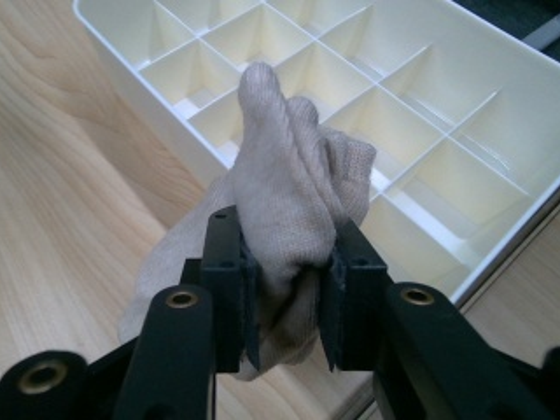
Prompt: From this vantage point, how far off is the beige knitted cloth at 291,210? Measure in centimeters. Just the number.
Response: 8.2

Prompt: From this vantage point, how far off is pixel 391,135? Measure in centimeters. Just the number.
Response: 28.2

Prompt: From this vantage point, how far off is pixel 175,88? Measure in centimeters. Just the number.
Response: 28.9

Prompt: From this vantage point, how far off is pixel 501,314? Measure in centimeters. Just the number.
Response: 24.6

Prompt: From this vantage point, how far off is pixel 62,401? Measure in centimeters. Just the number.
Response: 4.7

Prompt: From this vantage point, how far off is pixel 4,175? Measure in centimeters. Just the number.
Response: 26.0

